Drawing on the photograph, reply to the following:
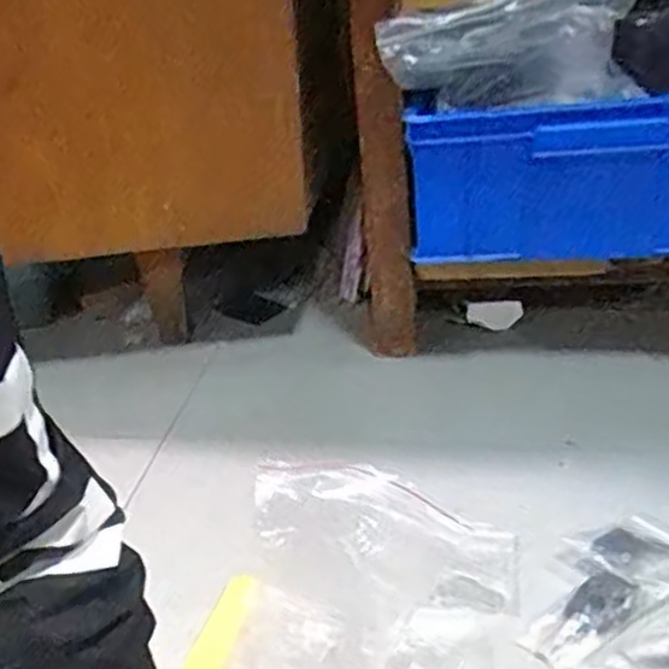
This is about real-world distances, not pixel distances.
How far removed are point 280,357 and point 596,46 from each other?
0.438 m

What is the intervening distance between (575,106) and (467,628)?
46.9 centimetres

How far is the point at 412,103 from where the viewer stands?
0.817 meters

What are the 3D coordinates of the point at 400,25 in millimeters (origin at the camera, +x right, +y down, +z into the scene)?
(56, -275, 788)

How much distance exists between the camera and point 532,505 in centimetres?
69.4

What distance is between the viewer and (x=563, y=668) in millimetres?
543

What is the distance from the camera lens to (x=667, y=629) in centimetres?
55.5

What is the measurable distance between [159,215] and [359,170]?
21.4 centimetres

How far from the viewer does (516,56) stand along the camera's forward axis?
792mm

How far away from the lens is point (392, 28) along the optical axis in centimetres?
78.1

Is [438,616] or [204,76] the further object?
[204,76]

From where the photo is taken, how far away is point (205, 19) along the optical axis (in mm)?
796

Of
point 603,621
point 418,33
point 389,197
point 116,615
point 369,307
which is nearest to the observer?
point 116,615

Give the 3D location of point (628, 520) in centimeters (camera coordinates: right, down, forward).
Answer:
(23.3, 14.9, 66.8)

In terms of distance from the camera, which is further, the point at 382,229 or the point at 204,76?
the point at 382,229

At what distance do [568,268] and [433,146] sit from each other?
0.612 feet

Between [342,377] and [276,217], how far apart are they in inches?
7.78

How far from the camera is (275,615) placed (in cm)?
59.4

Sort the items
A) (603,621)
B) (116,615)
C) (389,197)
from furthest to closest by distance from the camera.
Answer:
(389,197), (603,621), (116,615)

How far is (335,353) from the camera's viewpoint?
956 millimetres

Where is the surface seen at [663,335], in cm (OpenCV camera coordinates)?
(40.0, 0.6, 105.9)

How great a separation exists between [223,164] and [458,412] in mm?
347

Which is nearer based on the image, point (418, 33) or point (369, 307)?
point (418, 33)
